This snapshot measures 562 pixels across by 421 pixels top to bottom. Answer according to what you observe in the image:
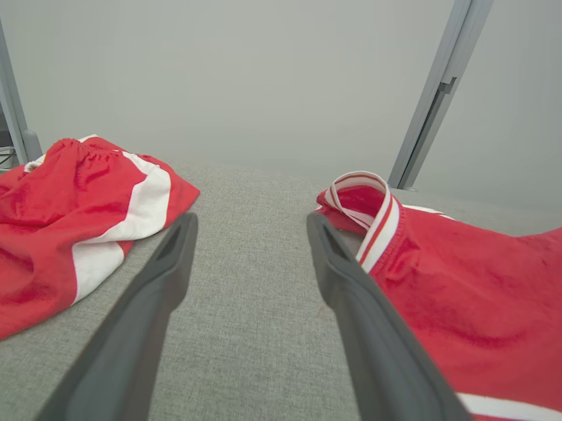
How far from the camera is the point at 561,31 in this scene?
21.00 inches

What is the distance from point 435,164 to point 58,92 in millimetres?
939

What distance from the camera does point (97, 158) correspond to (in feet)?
0.968

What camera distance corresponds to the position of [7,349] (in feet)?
0.512

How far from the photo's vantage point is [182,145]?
70.9 cm

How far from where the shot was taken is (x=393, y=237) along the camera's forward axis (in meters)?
0.221

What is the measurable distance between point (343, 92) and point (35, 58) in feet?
2.393

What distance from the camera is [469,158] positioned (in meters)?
0.683

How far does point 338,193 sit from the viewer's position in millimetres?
279

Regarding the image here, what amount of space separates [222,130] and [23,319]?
58.0cm

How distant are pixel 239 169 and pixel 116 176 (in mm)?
170

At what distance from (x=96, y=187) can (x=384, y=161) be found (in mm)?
613

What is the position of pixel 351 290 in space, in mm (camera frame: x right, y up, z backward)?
(18, -20, -73)

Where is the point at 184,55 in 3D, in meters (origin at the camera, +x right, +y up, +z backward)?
(-0.209, 0.339, -0.596)

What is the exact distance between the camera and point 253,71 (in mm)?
606

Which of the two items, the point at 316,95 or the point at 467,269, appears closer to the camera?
the point at 467,269

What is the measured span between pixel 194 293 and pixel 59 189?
164 millimetres

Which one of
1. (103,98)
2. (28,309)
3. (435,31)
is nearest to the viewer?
(28,309)

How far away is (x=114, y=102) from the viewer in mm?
658

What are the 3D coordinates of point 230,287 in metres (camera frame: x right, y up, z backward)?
(-0.039, -0.059, -0.218)

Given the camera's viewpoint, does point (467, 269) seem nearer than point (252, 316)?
No

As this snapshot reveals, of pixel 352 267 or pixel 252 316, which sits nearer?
pixel 352 267

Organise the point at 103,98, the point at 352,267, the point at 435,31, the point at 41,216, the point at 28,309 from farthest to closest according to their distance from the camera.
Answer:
the point at 103,98 → the point at 435,31 → the point at 41,216 → the point at 28,309 → the point at 352,267
